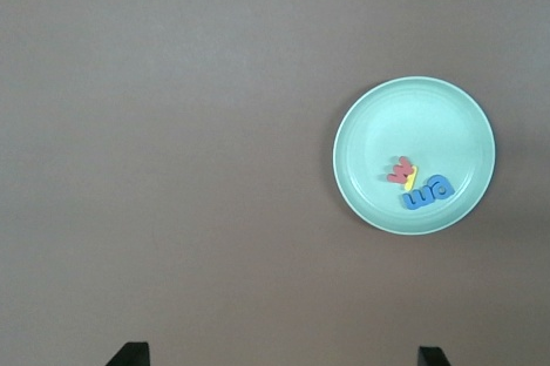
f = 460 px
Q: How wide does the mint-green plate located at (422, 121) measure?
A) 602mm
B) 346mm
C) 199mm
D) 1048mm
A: C
